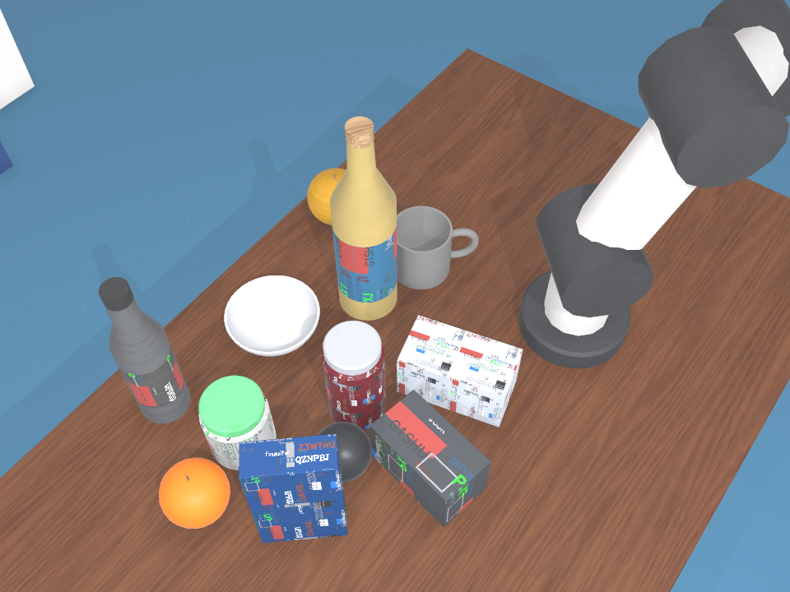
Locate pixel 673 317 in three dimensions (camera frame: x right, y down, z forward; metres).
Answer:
(0.358, 0.028, 1.108)

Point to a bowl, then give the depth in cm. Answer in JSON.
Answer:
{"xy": [271, 315], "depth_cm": 110.9}

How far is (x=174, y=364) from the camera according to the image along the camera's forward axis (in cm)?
96.6

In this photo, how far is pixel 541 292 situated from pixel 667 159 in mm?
299

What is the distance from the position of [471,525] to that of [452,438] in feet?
0.34

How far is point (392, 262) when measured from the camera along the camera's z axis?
1.04m

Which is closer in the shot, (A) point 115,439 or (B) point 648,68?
(B) point 648,68

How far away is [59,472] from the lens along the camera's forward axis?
3.243 ft

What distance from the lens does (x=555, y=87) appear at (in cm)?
245.4

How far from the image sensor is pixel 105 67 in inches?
99.02

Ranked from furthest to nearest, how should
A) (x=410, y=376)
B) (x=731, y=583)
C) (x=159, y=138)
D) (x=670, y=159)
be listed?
(x=159, y=138)
(x=731, y=583)
(x=410, y=376)
(x=670, y=159)

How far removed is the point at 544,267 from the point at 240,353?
416 mm

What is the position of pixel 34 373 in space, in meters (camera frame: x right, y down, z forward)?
(-0.800, 0.173, 1.914)

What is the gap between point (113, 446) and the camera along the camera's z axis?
1007 mm

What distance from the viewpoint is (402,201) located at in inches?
48.33

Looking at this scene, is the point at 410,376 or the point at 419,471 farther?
the point at 410,376

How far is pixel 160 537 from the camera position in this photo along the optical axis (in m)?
0.94

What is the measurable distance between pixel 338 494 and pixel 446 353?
0.22 m
